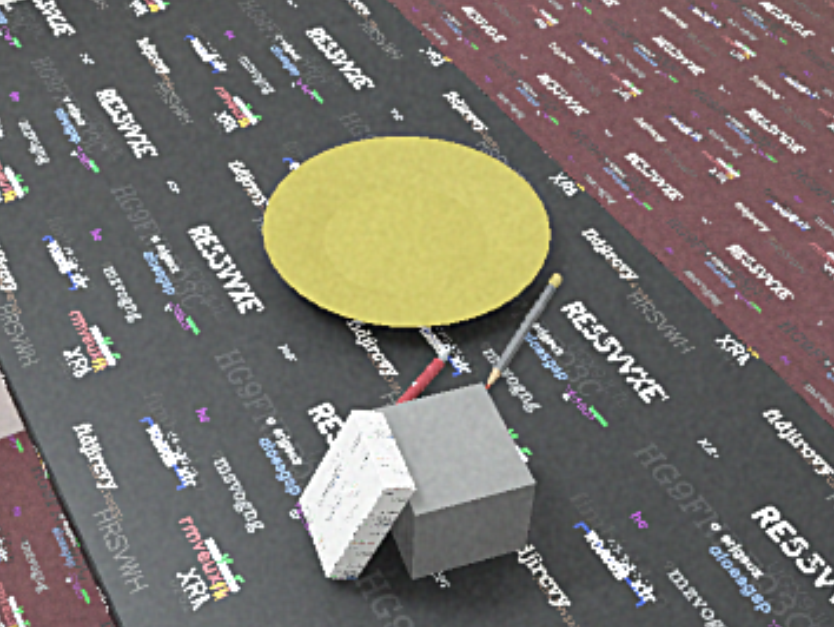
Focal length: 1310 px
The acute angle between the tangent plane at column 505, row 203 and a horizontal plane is 19 deg.
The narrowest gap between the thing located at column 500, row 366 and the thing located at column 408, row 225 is 0.015 m.
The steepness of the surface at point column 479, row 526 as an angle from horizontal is 90 deg.
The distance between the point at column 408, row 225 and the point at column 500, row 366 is 0.172 m.
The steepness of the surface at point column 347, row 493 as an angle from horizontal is 64 deg.
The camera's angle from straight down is 45 deg.
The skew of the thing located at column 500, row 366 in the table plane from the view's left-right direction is 63 deg.
